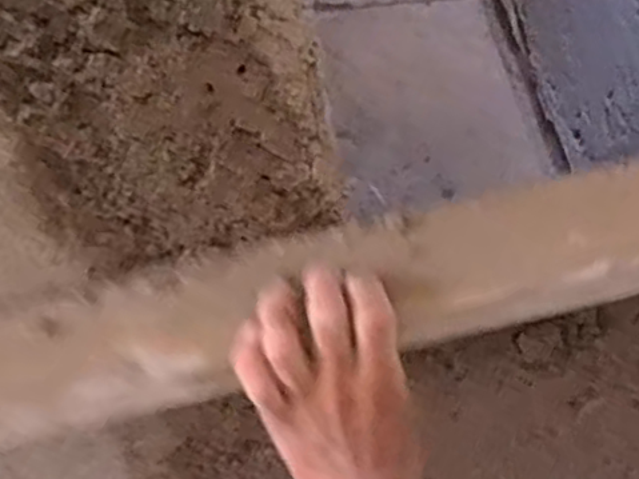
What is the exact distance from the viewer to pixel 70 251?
1.618 ft

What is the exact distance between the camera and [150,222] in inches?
19.02

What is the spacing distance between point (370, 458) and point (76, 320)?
187mm

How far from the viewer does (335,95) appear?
145.4cm

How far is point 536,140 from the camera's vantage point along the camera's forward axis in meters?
1.367

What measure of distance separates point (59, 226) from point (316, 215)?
0.140 meters

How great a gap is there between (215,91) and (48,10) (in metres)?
0.081

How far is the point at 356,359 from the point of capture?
43.4cm

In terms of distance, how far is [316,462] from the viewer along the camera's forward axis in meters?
0.462

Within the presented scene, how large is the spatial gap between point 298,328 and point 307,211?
8.2 cm

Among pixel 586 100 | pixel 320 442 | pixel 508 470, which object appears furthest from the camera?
pixel 586 100

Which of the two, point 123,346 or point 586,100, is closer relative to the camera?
point 123,346

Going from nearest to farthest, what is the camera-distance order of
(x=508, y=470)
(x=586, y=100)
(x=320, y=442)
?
(x=320, y=442)
(x=508, y=470)
(x=586, y=100)

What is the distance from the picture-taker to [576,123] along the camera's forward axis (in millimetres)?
1117

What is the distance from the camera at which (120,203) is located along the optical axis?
18.62 inches

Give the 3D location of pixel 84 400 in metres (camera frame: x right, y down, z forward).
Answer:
(-0.120, 0.083, 0.467)

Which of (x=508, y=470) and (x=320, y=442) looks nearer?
(x=320, y=442)

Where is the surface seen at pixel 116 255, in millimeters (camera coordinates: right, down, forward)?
(-113, 8, 499)

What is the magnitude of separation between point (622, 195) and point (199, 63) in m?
0.241

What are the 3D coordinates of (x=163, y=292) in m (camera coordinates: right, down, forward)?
(-0.086, 0.029, 0.496)

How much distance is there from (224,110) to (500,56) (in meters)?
1.175

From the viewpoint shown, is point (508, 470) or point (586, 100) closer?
point (508, 470)

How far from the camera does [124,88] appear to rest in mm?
412
